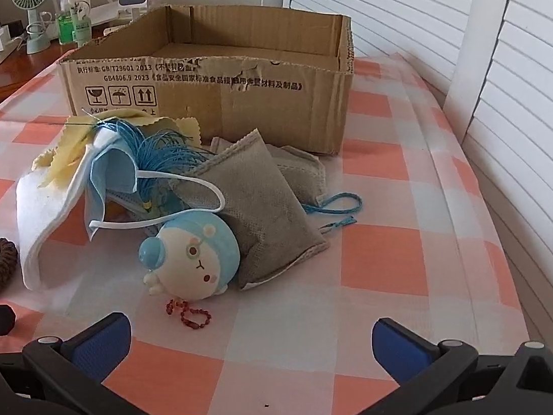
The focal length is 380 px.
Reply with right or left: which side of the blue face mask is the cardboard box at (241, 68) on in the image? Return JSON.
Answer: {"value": "right"}
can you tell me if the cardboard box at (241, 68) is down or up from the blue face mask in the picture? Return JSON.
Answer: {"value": "up"}
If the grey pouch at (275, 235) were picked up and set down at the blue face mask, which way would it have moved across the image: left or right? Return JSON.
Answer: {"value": "left"}
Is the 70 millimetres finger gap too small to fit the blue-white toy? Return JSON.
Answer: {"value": false}
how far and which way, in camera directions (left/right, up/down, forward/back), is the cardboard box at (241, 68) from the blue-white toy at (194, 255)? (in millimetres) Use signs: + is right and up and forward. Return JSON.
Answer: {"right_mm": 19, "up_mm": 128, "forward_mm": 77}
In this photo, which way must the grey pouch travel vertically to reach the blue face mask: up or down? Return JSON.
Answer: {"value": "up"}
